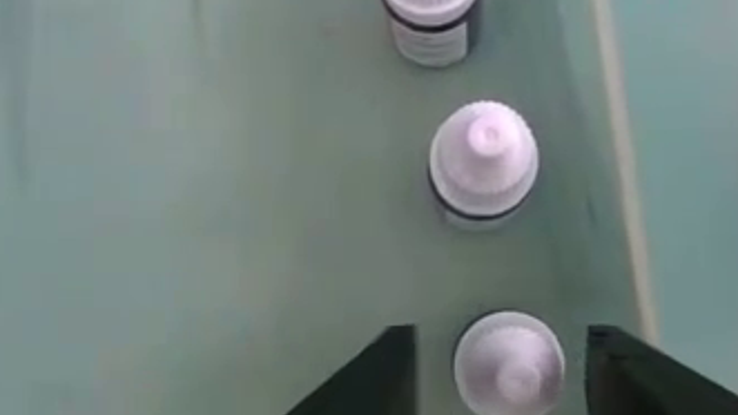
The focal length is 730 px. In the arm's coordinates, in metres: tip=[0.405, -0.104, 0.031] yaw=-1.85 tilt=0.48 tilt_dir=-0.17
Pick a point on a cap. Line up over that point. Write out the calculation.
Cap: at (507, 349)
Where the gripper would land: (515, 363)
Offset right in the picture: about -0.002 m
Offset up in the picture: about 0.002 m
Picture right, in the arm's axes = (cos(yaw), sin(yaw)) = (cos(-1.85), sin(-1.85)) = (-0.276, -0.961)
Picture up, in the arm's axes = (-sin(yaw), cos(yaw)) = (0.961, -0.276)
Move = offset right * picture right + offset up * picture up = -0.002 * (-0.276, -0.961) + 0.002 * (0.961, -0.276) = (0.002, 0.001) m
New position = tip + move = (0.405, -0.104) + (0.002, 0.001) = (0.407, -0.103) m
Length of the move = sqrt(0.002^2 + 0.001^2) = 0.002 m
Lined up before moving (within 0.02 m)? 0.002 < 0.02, so yes
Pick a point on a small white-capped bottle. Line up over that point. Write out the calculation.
Small white-capped bottle: at (482, 143)
Where the gripper would land: (515, 363)
Offset right in the picture: about -0.005 m
Offset up in the picture: about 0.032 m
Picture right, in the arm's axes = (cos(yaw), sin(yaw)) = (cos(-1.85), sin(-1.85)) = (-0.276, -0.961)
Picture up, in the arm's axes = (-sin(yaw), cos(yaw)) = (0.961, -0.276)
Move = offset right * picture right + offset up * picture up = -0.005 * (-0.276, -0.961) + 0.032 * (0.961, -0.276) = (0.032, -0.004) m
New position = tip + move = (0.405, -0.104) + (0.032, -0.004) = (0.437, -0.108) m
Length of the move = sqrt(0.032^2 + (-0.004)^2) = 0.032 m
Lined up before moving (within 0.02 m)? 0.032 >= 0.02, so no
